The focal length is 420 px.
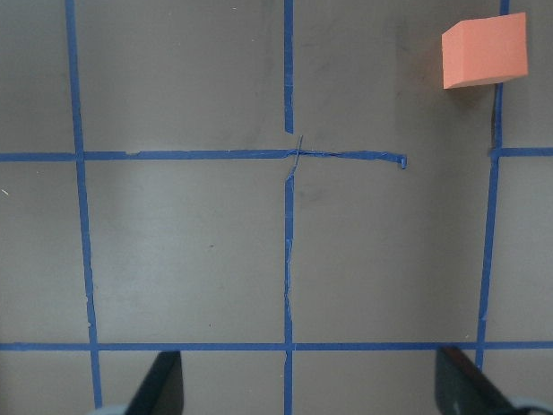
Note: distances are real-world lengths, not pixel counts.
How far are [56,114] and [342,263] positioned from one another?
37.9 centimetres

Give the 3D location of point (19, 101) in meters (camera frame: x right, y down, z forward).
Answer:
(-0.298, -0.123, 0.479)

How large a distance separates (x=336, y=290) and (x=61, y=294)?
1.109 ft

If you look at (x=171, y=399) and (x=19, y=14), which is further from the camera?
(x=19, y=14)

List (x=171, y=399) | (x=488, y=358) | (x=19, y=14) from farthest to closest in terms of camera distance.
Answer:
(x=488, y=358) → (x=19, y=14) → (x=171, y=399)

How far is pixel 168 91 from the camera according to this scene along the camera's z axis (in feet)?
1.562

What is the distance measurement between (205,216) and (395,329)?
27.1 centimetres

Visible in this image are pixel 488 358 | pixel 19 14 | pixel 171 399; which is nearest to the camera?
pixel 171 399

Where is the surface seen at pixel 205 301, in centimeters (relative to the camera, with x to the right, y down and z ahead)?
(-8.7, 11.6, 51.0)

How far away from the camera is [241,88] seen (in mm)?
475

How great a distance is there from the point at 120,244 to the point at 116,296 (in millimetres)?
66

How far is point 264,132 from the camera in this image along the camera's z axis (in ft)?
1.579

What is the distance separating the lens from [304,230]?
49.7cm

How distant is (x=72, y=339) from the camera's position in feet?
1.700

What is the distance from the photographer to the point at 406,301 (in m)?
0.508

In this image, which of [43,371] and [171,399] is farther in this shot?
[43,371]

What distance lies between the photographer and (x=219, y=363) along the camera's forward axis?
0.522m

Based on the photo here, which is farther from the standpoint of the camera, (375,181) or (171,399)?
(375,181)

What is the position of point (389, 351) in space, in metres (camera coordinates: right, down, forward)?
(0.140, 0.180, 0.518)

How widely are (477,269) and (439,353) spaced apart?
1.329 ft

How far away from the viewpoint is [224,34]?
0.466m

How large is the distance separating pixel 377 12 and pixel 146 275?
0.405m

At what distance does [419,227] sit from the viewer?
0.495 metres
